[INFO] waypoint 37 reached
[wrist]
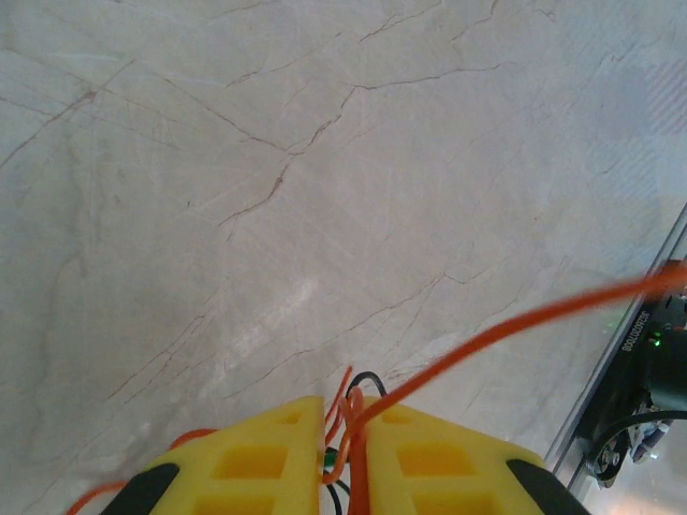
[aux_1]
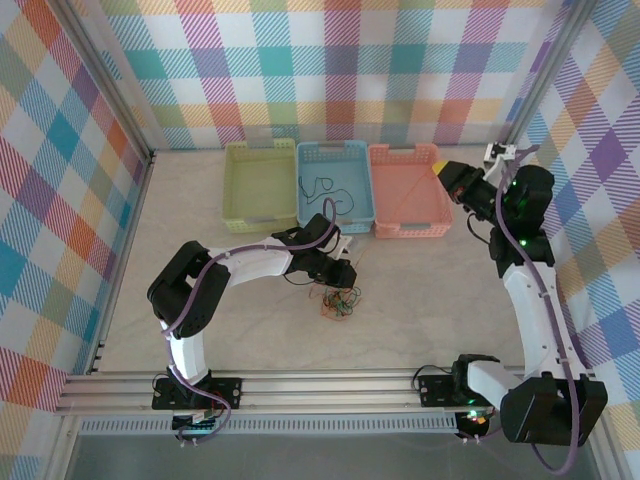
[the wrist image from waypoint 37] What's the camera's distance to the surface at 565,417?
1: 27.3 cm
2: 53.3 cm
1
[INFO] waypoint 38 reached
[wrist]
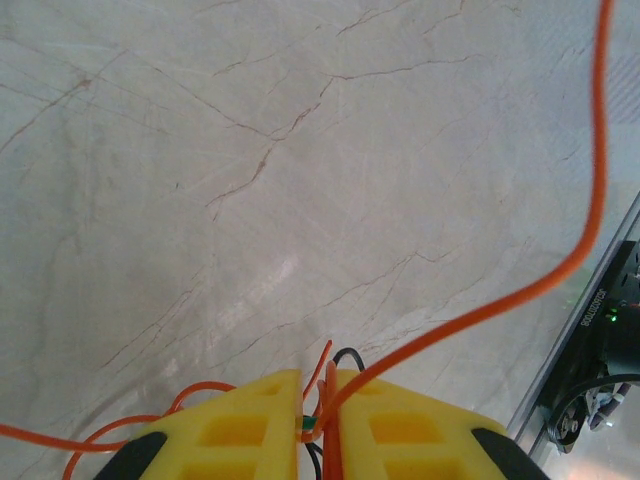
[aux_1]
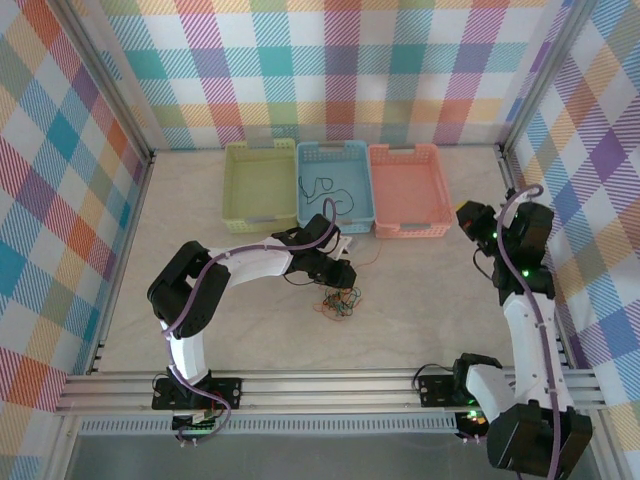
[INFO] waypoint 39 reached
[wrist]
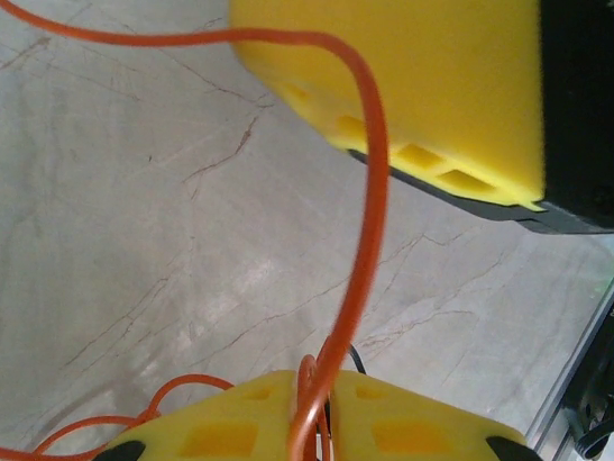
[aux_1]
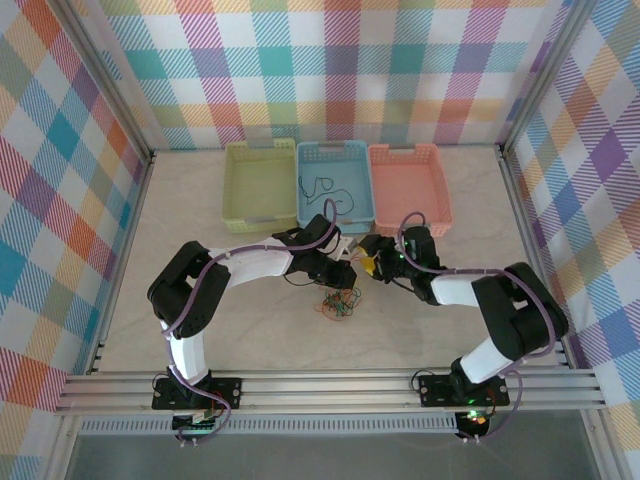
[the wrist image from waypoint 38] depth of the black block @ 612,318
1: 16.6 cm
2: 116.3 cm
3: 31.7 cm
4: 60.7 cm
3
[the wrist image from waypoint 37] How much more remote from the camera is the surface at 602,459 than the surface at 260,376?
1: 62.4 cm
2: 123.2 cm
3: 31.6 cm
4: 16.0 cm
4
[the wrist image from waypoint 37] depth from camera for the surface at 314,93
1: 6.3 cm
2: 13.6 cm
2
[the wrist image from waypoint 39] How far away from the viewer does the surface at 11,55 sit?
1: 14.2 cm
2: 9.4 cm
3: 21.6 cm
2
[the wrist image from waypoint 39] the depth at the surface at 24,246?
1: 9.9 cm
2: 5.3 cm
1
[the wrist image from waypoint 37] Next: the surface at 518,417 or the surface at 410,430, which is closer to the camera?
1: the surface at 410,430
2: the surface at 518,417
1
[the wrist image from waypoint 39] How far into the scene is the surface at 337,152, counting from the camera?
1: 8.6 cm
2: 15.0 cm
2
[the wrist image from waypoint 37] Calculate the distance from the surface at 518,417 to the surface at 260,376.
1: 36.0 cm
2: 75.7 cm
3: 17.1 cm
3
